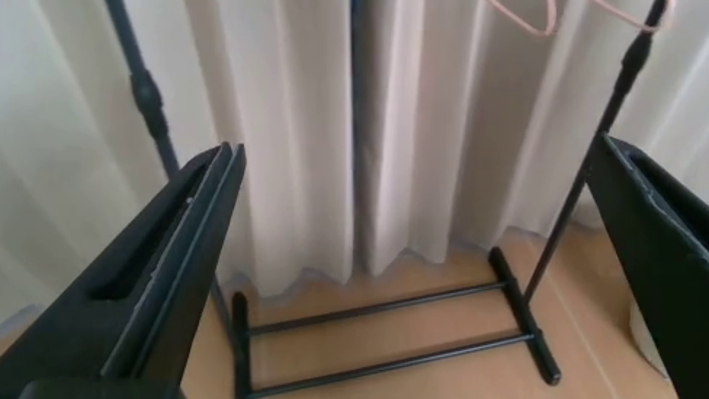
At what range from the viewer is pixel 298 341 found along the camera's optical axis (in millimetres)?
1263

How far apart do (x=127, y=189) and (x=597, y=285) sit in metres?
1.277

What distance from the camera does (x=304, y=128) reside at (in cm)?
99.2

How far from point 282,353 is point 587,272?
915mm

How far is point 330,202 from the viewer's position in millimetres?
1122

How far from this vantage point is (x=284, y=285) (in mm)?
1331

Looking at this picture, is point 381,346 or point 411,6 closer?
point 411,6

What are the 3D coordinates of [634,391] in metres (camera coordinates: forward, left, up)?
(1.162, -0.699, -0.479)

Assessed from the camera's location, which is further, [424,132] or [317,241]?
[317,241]

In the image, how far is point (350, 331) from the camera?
1283 millimetres

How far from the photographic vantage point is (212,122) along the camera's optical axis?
92.9 cm

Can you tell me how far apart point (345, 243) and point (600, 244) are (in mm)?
843

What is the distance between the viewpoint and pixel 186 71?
844 millimetres

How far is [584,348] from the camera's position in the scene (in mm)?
1236

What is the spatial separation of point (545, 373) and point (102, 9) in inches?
48.04

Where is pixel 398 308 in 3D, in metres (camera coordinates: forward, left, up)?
(1.323, -0.124, -0.299)

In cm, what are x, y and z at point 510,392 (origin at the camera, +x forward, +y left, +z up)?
(116.7, -38.6, -47.5)

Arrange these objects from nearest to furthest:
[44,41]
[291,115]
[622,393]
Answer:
[44,41] < [291,115] < [622,393]

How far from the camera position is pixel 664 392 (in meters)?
1.158

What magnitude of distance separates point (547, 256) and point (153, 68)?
3.029ft

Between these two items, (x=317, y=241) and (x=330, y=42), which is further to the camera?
(x=317, y=241)

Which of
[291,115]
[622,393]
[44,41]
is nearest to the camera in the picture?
[44,41]

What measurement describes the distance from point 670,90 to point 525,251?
606 millimetres
